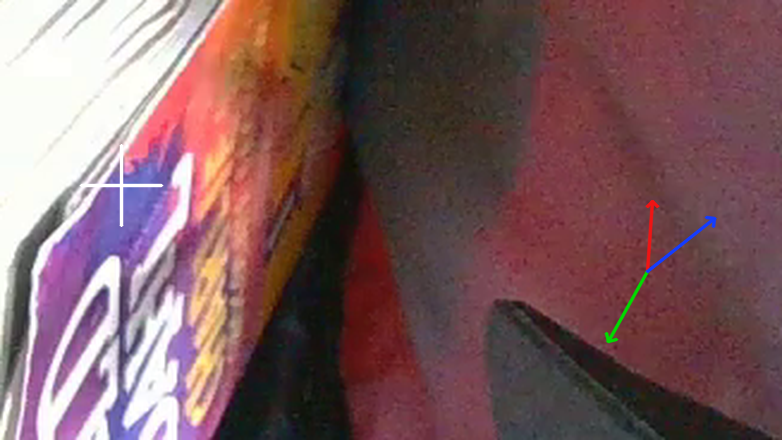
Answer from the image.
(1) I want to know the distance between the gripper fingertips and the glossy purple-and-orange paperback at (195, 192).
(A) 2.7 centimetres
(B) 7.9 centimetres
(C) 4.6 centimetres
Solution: A
